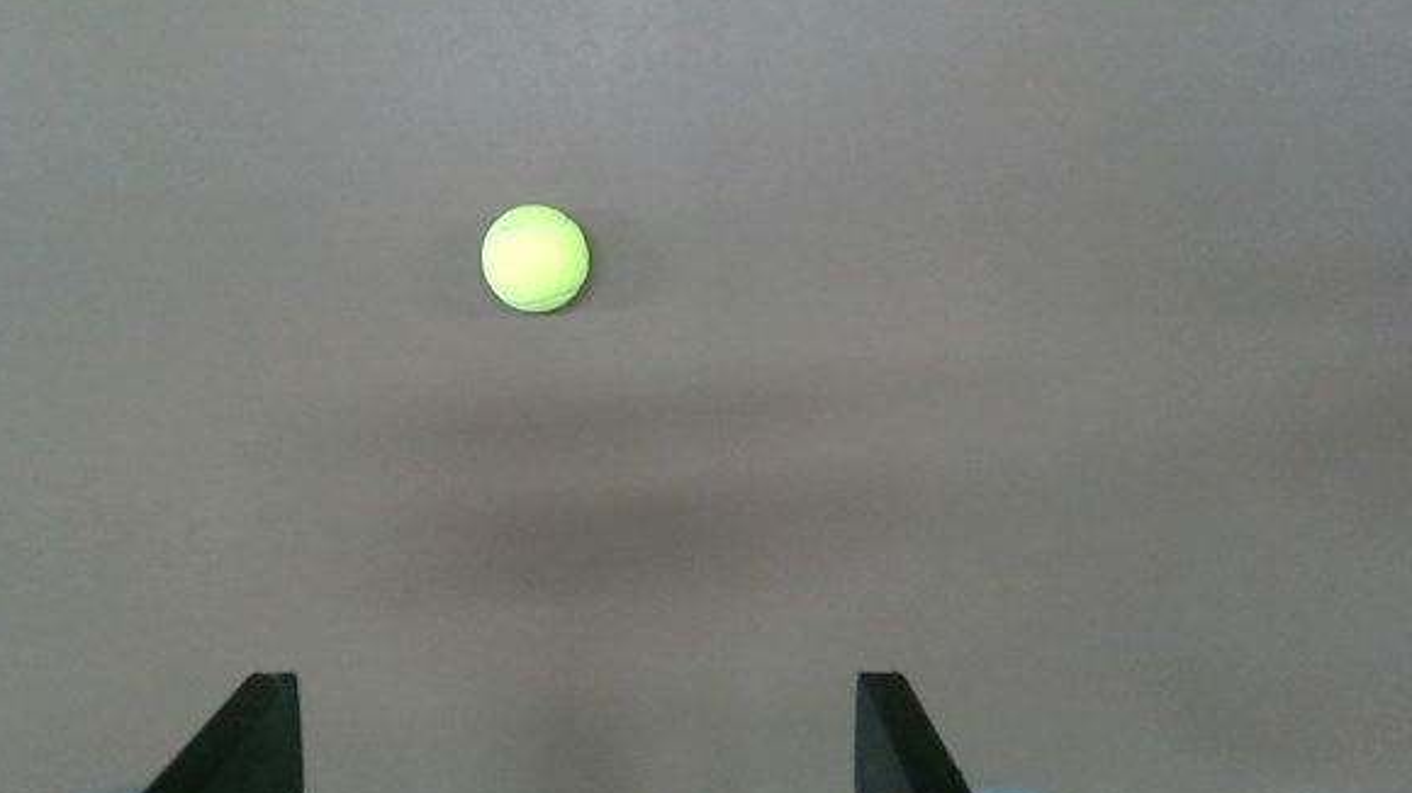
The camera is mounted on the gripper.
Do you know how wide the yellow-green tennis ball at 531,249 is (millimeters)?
64 mm
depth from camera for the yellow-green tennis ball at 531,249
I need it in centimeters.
57.5 cm
